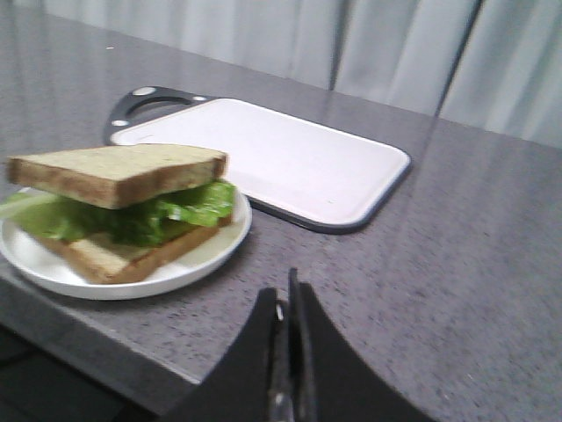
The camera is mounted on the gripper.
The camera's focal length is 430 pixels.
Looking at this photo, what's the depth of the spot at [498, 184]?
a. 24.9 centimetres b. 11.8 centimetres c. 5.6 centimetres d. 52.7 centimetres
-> d
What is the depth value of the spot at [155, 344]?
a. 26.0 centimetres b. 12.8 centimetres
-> a
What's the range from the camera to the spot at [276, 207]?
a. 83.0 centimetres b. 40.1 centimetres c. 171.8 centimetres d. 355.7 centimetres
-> b
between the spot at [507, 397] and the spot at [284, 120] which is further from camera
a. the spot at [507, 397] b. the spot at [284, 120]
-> b
